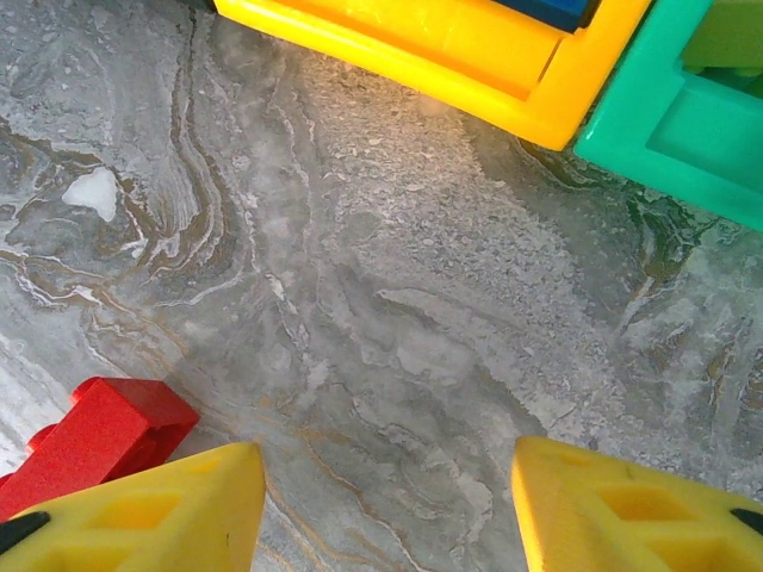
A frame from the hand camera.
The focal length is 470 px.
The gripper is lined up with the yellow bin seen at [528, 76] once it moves thirty-nine millimetres right and seventy millimetres up.
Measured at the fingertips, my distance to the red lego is seventy-one millimetres.
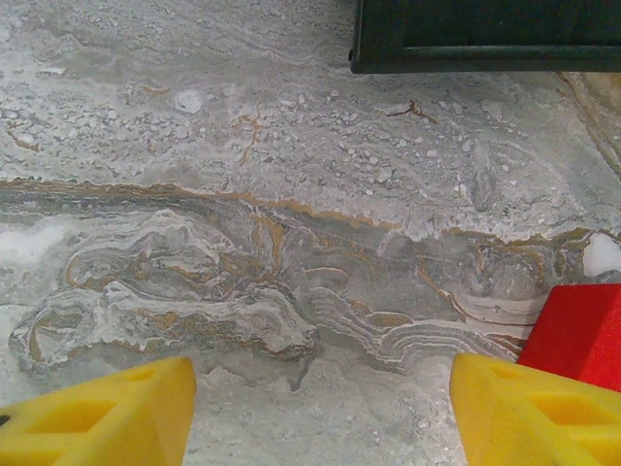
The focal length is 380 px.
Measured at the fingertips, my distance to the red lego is ninety millimetres.
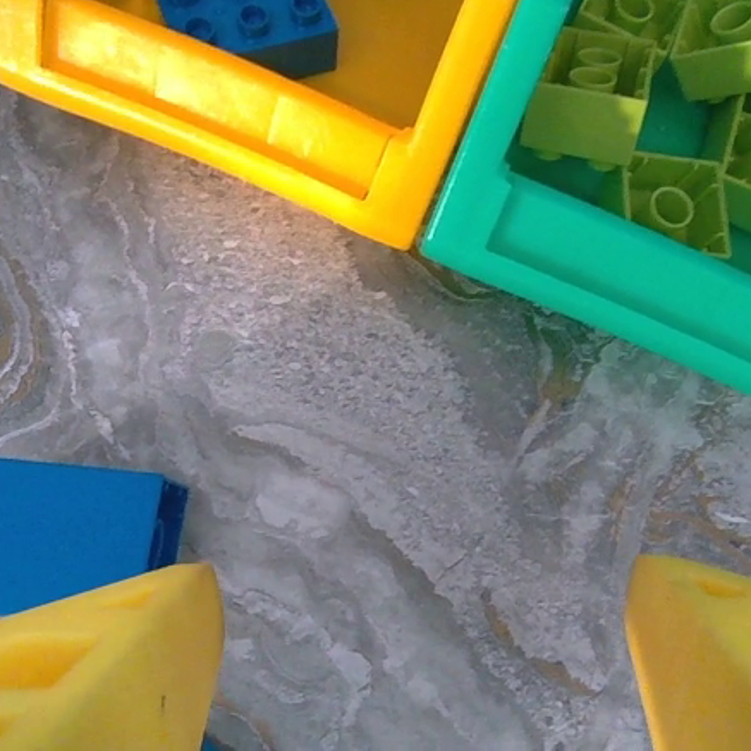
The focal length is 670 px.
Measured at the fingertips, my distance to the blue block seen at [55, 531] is ninety-two millimetres.
